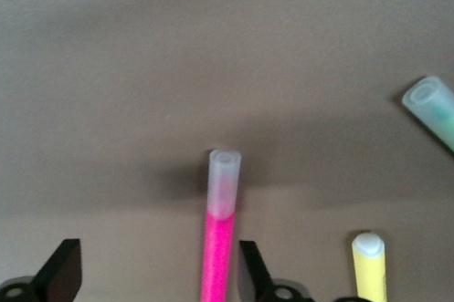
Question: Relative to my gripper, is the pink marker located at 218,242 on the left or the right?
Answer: From what I can see, right.

